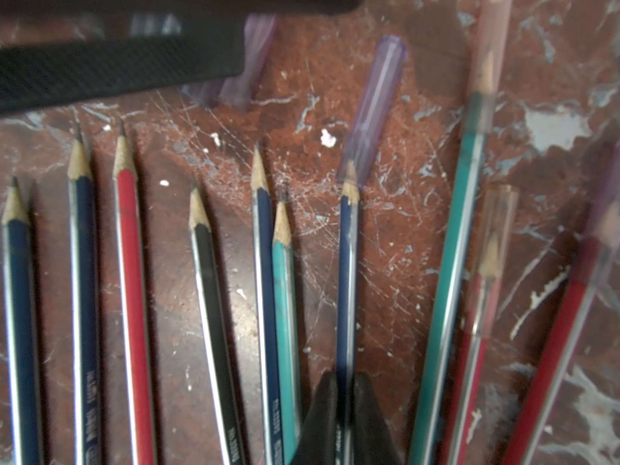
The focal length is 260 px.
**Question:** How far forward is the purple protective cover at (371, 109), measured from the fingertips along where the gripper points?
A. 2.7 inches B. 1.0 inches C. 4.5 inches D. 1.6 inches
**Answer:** D.

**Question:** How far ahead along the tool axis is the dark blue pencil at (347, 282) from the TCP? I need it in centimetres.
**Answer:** 1.4 centimetres

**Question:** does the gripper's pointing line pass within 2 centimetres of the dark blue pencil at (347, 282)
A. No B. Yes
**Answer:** A.

